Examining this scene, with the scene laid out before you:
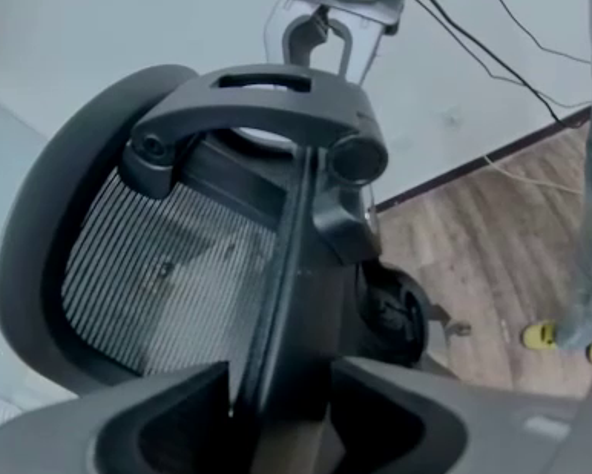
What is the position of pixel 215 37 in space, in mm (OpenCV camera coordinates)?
(-282, -764, 696)

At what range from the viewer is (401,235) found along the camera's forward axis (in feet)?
3.763

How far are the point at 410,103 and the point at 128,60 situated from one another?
1.205 metres

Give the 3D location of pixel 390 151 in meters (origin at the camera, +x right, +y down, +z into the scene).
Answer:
(0.441, -0.399, 1.027)

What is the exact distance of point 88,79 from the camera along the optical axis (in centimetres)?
73.6

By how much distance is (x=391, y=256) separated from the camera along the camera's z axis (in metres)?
1.110

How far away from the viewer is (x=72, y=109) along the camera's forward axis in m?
0.826

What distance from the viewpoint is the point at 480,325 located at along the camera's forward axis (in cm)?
72.8

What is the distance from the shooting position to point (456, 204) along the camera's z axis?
40.75 inches

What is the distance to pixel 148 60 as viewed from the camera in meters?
0.730

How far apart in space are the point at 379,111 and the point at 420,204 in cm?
53.6

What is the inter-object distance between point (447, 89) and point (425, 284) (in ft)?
2.692

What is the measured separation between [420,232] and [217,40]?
1.220 m

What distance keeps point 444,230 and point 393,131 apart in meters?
0.512

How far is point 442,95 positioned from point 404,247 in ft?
2.295

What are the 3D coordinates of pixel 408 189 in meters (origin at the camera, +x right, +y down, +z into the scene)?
(0.594, -0.252, 1.170)

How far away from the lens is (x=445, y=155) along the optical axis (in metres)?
1.004

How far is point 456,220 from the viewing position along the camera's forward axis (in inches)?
39.53
